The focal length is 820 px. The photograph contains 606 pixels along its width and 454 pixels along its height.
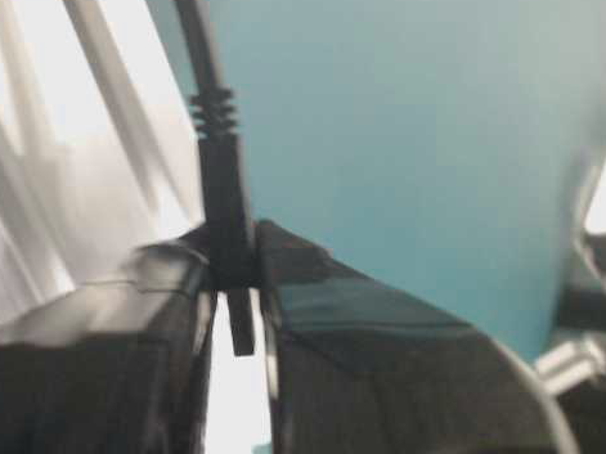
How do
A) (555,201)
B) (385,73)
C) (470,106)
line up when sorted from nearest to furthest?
(385,73), (470,106), (555,201)

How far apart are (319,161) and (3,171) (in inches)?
4.43

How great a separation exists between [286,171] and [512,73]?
11.9cm

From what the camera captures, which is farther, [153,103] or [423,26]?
[423,26]

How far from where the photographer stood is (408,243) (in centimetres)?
27.1

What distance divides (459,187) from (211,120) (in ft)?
0.515

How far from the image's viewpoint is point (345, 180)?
9.73 inches

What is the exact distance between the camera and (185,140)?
0.171m

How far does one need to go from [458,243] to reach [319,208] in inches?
2.79

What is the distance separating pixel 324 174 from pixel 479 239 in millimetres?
84

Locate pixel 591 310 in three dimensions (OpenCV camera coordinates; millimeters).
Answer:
(115, 33, 334)

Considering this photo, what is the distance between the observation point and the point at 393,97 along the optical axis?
0.260 meters

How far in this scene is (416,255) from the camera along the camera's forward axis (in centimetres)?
27.4

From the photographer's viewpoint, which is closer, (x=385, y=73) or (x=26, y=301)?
(x=26, y=301)

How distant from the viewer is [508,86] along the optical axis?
1.000 feet

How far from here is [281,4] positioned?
0.224 meters

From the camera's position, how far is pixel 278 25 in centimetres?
22.4

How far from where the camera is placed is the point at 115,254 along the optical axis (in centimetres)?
16.1

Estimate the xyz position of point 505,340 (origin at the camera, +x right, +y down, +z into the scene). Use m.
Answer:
(0.076, 0.043, 0.316)

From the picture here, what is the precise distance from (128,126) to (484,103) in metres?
0.168

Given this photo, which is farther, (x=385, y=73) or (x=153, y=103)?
(x=385, y=73)

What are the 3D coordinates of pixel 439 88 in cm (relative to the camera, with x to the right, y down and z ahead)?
(4.6, -4.7, 27.6)

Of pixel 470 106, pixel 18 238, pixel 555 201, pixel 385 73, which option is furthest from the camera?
pixel 555 201
